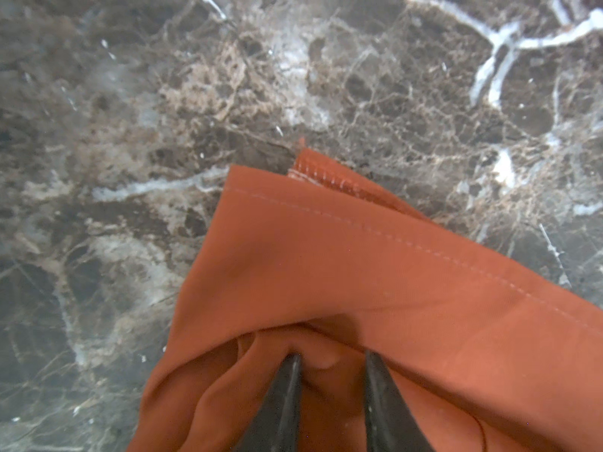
Operator: You're trying to reach the orange cloth at pixel [365, 274]. Move left or right? Format: JSON
Robot: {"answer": "right"}
